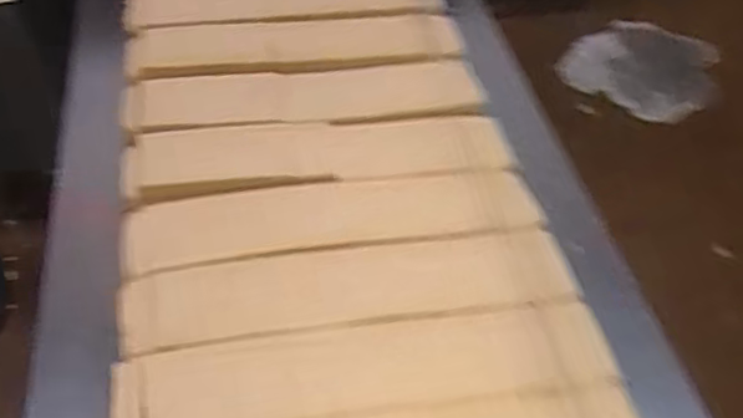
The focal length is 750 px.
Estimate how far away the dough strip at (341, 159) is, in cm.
77.3
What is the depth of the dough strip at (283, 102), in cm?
83.5
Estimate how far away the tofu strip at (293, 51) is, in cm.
89.8
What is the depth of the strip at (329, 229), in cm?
71.4
